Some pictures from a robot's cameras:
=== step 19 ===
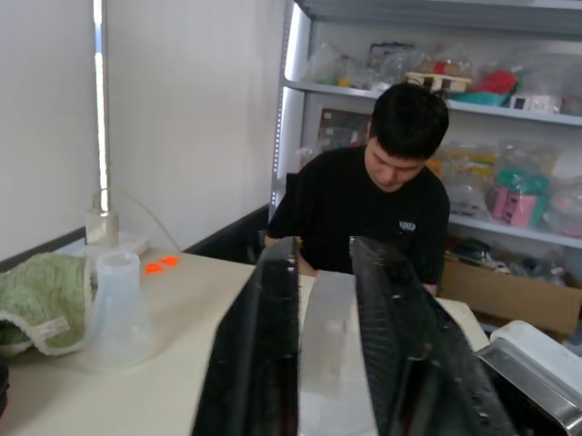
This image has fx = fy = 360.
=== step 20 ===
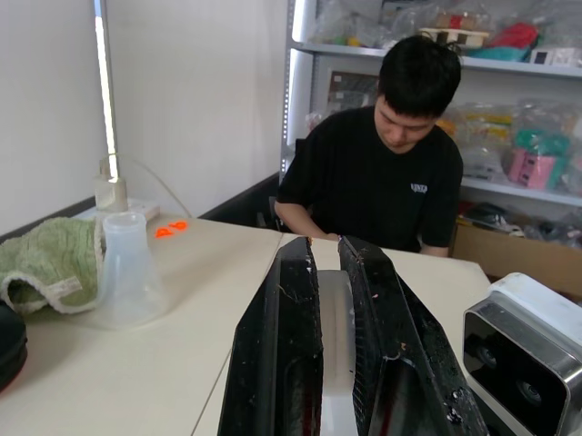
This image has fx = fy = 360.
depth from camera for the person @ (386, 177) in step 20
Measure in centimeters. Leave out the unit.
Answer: 97.3
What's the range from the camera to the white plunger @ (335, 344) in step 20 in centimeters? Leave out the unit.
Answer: 7.8
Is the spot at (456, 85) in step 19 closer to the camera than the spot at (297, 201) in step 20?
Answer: nope
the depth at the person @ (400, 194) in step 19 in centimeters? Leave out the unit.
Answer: 97.5
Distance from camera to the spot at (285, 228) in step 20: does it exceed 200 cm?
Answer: nope
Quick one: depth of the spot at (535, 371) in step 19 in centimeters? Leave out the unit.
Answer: 13.0
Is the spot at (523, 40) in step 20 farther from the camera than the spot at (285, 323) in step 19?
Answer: yep
